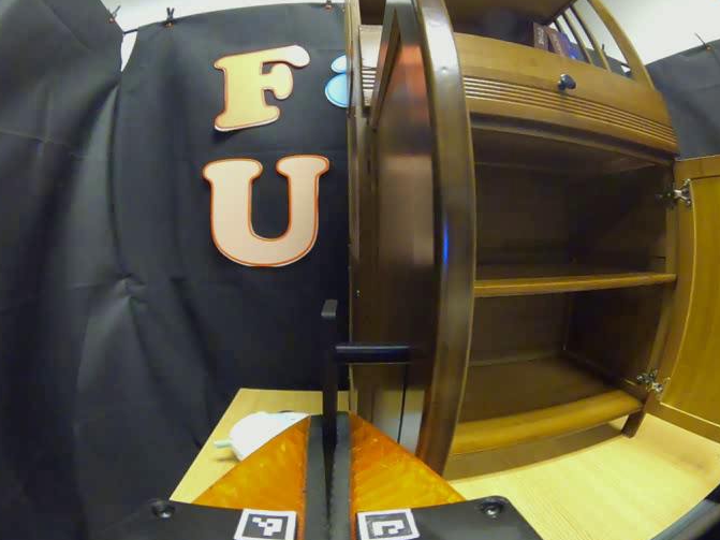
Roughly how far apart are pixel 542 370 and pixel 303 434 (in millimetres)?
757

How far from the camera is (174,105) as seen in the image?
76.2 centimetres

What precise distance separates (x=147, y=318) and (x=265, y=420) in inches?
18.88

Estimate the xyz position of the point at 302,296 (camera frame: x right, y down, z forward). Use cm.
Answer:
(-15.0, 8.0, 87.9)

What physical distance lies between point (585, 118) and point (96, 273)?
0.989 metres

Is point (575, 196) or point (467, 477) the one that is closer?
point (467, 477)

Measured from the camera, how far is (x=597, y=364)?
621mm

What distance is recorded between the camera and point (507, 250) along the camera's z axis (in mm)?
693

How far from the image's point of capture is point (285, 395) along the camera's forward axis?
850 millimetres

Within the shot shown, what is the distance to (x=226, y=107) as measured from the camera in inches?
30.32

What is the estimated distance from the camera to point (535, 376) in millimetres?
670

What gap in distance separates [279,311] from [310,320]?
0.284 ft

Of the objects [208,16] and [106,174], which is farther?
[208,16]

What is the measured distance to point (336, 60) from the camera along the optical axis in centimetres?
78.1

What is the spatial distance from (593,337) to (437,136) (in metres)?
0.778

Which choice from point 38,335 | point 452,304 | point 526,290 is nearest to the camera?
point 452,304

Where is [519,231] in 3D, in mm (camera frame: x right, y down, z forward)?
(349, -92, 687)

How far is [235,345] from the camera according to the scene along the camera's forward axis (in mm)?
895

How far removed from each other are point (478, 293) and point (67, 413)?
848mm

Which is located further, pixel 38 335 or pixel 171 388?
pixel 171 388

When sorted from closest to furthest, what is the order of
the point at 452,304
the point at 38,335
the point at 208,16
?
the point at 452,304, the point at 38,335, the point at 208,16

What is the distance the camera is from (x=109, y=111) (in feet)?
2.139

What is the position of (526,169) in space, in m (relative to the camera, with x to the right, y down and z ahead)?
(0.370, -0.245, 0.662)
